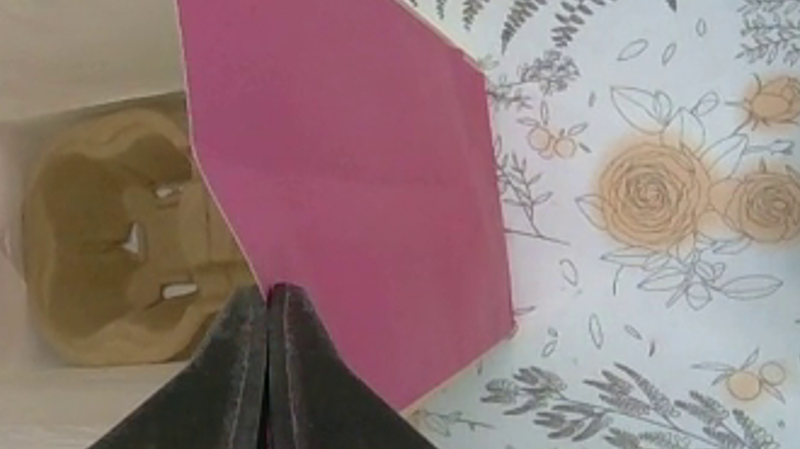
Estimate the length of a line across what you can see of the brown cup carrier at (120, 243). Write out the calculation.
True size: about 11.0 cm
Endpoints: (72, 124), (168, 360)
Apparent size = sqrt((168 - 72)^2 + (360 - 124)^2) = 255 px
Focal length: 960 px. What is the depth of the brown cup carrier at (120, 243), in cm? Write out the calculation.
Distance = focal length * true size / apparent size = 960 * 11.0 / 255 = 41.4 cm
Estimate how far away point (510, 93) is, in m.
0.39
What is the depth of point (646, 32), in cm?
37.4
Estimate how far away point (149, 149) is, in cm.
40.3
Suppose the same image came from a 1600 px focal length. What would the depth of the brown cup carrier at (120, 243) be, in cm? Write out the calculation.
Distance = focal length * true size / apparent size = 1600 * 11.0 / 255 = 69.0 cm
